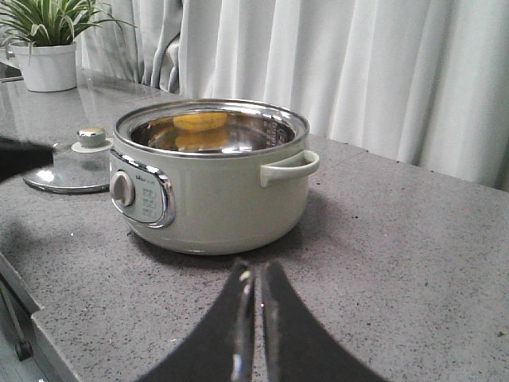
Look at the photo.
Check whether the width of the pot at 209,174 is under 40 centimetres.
Yes.
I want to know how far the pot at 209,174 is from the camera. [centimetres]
38.8 centimetres.
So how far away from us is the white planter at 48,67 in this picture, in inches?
44.6 inches.
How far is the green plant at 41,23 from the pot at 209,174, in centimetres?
101.7 centimetres.
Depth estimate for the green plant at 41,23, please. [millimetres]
1111 millimetres.
